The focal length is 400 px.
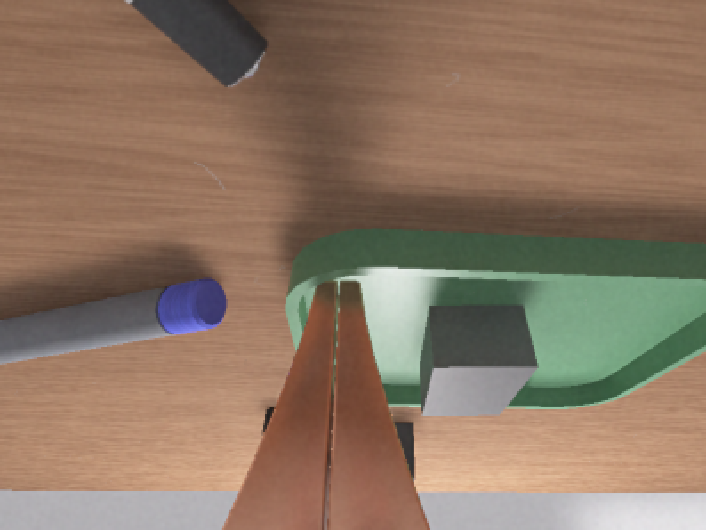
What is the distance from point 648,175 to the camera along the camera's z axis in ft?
0.283

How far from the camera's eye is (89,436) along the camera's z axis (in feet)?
1.159

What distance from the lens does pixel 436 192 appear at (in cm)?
9.6

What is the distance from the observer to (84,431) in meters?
0.338

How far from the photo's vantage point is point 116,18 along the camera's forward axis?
2.57 inches

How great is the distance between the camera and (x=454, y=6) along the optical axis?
58mm

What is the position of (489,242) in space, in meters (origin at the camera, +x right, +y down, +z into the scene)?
(0.039, -0.008, 0.107)

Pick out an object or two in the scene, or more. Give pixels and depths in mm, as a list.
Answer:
- tray (564,319): 145 mm
- marker (88,326): 142 mm
- block (473,360): 130 mm

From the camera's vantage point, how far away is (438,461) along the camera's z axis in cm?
43.2

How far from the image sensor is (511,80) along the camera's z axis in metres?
0.068
